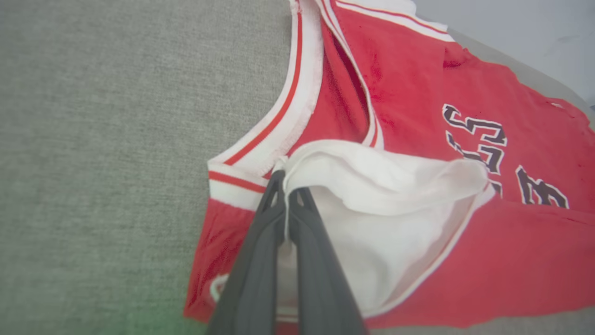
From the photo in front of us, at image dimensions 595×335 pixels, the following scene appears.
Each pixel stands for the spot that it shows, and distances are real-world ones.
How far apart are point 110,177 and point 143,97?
44mm

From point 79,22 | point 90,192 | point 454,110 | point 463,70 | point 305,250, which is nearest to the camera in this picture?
point 305,250

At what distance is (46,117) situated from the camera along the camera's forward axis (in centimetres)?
9.7

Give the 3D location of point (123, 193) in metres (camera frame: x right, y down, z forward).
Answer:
(-0.073, 0.015, 0.095)

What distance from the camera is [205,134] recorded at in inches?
4.60

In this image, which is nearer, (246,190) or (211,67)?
(246,190)

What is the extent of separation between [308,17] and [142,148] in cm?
15.3

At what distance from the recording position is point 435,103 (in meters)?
0.180

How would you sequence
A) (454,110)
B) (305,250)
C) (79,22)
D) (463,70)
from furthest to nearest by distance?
1. (463,70)
2. (454,110)
3. (79,22)
4. (305,250)

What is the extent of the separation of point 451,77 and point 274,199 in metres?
0.222

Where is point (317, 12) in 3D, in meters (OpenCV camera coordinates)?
(0.017, -0.117, 0.181)

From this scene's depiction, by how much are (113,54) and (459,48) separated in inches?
11.56

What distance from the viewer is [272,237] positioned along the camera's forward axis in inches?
2.77

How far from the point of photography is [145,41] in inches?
5.13

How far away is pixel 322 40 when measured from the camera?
168mm

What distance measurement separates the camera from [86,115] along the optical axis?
10.3cm

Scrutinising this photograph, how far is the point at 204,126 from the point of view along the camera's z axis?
4.66 inches

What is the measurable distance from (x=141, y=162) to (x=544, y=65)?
936mm

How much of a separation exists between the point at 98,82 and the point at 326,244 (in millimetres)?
134

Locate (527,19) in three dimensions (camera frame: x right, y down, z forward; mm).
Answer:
(525, -315, 480)

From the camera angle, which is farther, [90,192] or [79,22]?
[79,22]

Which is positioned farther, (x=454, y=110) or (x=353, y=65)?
(x=454, y=110)

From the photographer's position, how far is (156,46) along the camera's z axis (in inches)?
5.16
